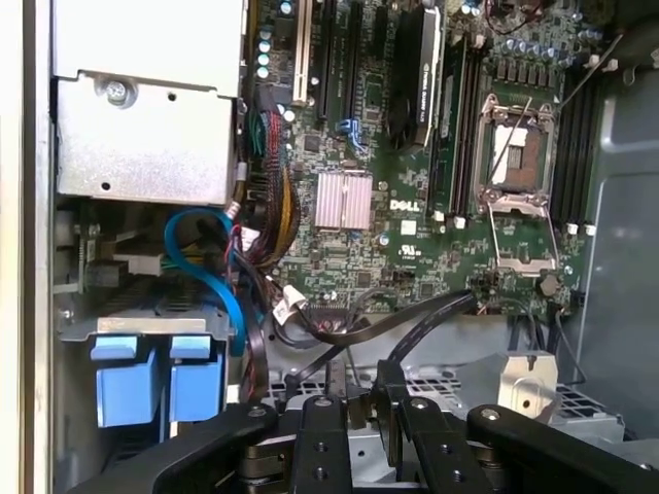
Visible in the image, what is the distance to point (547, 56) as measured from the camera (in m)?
0.346

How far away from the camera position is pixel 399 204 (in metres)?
0.337

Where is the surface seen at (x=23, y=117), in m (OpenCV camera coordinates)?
(-0.108, -0.047, 0.142)

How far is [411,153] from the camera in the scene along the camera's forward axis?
0.279m

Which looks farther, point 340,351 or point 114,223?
point 340,351

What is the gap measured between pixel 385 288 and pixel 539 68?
23.4 cm

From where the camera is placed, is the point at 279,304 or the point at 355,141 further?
the point at 355,141

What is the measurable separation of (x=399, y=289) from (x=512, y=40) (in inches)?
9.08

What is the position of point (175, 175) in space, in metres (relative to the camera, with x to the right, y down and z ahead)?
(-0.061, -0.030, 0.161)

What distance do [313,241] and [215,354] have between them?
0.503ft

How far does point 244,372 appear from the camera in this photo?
243 mm

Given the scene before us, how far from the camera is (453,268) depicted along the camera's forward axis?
0.358m

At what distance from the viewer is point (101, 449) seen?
0.236 meters

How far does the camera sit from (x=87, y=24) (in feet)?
0.480

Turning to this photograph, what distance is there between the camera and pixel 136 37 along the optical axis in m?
0.151

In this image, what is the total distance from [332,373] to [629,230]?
33.7 centimetres

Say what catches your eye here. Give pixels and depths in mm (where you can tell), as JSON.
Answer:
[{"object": "green motherboard", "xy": [412, 206], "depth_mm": 341}, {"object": "thin black cable", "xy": [435, 318]}]

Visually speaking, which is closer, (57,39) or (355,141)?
(57,39)
